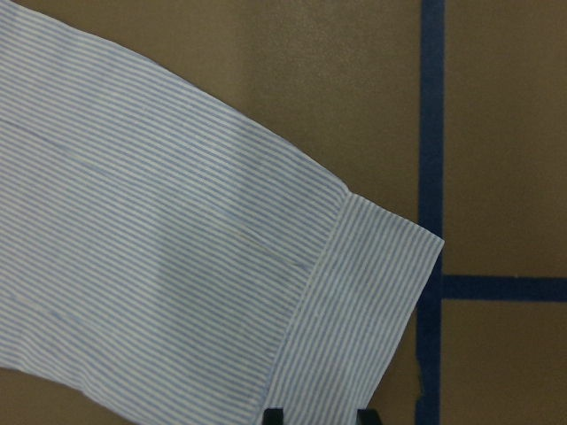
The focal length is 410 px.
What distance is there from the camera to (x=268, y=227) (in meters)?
0.170

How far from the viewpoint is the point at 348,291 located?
6.47 inches

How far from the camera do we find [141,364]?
0.163 m

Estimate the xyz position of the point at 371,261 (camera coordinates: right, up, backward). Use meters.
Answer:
(0.035, -0.020, -0.165)

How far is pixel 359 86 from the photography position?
0.570 ft

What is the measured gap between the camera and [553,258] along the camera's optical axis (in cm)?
16.6

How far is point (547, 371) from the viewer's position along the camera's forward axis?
0.539 ft

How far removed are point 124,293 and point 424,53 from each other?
16.1cm

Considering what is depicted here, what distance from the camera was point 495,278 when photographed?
0.167m

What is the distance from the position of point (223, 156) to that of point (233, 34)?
2.11 inches

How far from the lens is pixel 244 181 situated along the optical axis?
0.174m

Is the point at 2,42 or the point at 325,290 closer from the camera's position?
the point at 325,290

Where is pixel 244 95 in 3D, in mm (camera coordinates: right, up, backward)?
(-17, 50, -177)

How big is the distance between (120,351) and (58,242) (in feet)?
0.181

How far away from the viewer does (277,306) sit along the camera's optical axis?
16.5 centimetres

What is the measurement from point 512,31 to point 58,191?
20.6 cm

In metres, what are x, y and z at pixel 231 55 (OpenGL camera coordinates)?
(-0.023, 0.068, -0.178)

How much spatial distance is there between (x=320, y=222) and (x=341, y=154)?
0.030 metres

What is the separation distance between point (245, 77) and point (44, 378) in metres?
0.156
